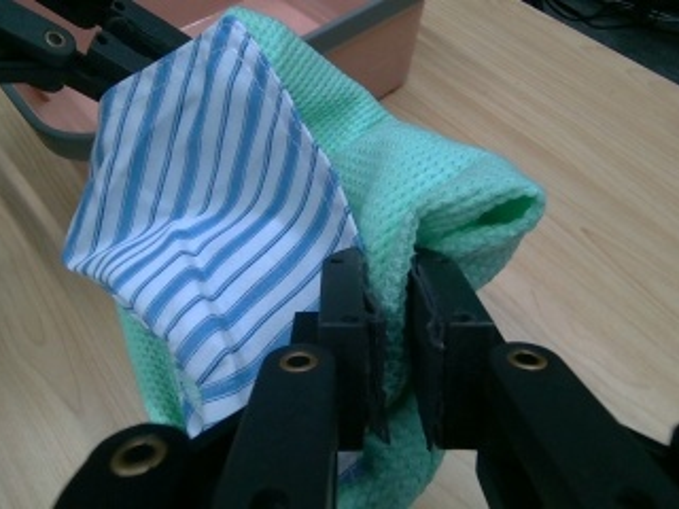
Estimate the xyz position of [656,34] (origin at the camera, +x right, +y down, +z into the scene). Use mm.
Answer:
(1039, -720, 1479)

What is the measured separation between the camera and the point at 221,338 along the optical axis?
102 millimetres

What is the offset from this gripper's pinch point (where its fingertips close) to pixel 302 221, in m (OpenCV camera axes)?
(-0.020, -0.015, 0.006)

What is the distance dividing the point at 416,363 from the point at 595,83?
0.379 metres

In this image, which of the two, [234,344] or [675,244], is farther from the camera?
[675,244]

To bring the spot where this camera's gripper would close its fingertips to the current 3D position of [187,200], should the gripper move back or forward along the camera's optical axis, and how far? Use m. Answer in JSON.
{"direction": "forward", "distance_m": 0.025}

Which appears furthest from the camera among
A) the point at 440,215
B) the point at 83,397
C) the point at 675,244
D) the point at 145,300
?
the point at 675,244

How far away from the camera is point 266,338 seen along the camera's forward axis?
0.331 feet

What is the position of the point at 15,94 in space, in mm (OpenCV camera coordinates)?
(-163, -81, 233)

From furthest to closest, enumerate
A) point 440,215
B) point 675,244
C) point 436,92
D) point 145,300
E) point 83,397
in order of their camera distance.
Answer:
1. point 436,92
2. point 675,244
3. point 83,397
4. point 145,300
5. point 440,215

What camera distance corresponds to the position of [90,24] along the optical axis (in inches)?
6.07

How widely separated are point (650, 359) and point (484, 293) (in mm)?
95

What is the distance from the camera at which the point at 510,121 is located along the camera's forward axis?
34.6 cm

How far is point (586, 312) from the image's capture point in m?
0.265

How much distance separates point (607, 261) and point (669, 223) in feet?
0.190

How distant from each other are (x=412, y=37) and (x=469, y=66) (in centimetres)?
8.0

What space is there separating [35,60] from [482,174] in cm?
12.6

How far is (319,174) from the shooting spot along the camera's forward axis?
4.36 inches

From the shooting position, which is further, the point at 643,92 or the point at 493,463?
the point at 643,92

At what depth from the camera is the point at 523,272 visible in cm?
27.8

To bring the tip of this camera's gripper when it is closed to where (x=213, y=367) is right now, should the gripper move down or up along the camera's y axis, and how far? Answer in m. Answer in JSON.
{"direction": "down", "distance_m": 0.018}

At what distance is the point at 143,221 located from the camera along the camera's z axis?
141 millimetres

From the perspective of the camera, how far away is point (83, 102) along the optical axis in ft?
1.139

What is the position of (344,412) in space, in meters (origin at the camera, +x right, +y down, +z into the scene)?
(0.001, 0.026, 0.075)

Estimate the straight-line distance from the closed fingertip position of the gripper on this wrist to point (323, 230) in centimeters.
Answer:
1.9

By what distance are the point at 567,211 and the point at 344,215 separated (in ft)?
0.820

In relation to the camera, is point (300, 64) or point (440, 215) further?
point (300, 64)
